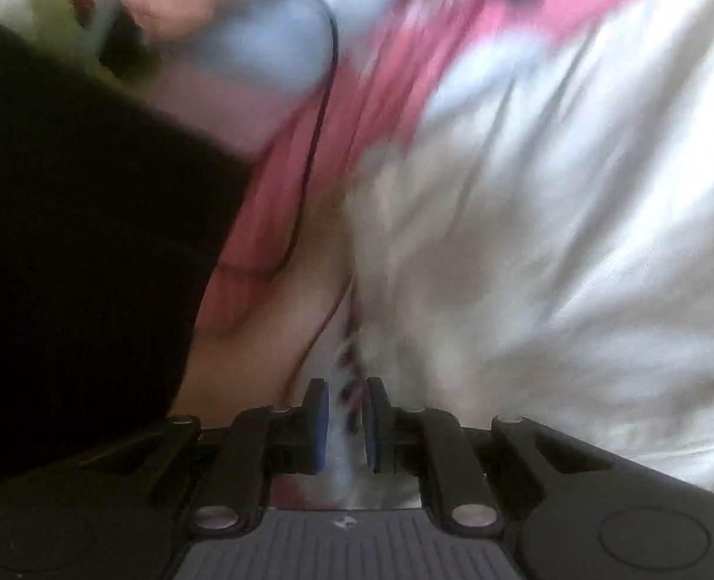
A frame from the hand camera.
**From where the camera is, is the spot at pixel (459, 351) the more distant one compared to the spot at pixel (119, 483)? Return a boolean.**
true

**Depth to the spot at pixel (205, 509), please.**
approx. 0.060 m

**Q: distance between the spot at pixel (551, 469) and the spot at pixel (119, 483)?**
approx. 0.073 m

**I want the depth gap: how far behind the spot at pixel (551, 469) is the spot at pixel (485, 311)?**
approx. 0.072 m

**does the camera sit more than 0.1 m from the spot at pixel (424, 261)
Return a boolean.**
true

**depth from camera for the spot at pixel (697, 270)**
approx. 0.088 m

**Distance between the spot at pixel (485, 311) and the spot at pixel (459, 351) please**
approx. 0.015 m

